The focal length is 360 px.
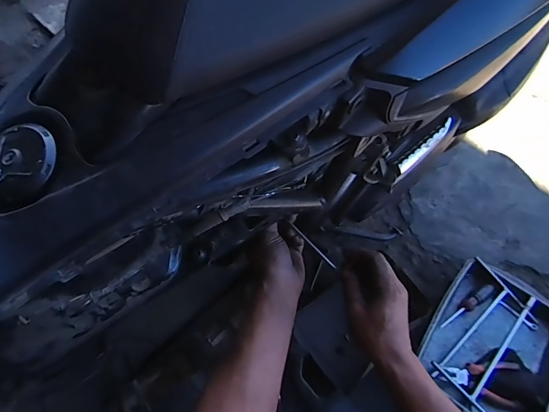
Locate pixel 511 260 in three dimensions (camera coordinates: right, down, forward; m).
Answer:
(0.584, 0.135, 0.964)

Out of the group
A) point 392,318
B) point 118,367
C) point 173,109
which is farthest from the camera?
point 118,367

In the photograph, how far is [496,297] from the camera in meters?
0.878

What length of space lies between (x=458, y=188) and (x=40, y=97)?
1.004m

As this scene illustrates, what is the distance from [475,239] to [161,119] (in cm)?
92.1

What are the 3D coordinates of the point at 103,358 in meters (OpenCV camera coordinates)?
(-0.254, 0.226, 0.512)

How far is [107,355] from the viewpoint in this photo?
508 millimetres

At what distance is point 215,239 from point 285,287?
0.111 meters

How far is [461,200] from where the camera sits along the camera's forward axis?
3.359 feet

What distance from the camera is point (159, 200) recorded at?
32.4cm

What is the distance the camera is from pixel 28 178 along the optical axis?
300 millimetres

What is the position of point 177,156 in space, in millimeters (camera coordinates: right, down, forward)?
(-89, -45, 320)

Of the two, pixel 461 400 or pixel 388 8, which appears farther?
pixel 461 400

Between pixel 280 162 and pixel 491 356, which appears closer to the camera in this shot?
pixel 280 162

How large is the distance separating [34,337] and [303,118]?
37.9cm

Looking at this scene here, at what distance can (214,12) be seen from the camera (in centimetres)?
28.0

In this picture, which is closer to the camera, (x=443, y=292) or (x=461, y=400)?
(x=461, y=400)

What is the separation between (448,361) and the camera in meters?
0.794

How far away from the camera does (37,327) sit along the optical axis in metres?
0.378

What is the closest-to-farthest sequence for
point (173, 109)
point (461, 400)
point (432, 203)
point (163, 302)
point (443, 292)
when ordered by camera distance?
point (173, 109)
point (163, 302)
point (461, 400)
point (443, 292)
point (432, 203)

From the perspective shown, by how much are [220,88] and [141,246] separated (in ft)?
0.656

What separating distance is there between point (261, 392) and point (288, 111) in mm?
315

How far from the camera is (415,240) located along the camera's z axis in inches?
37.76
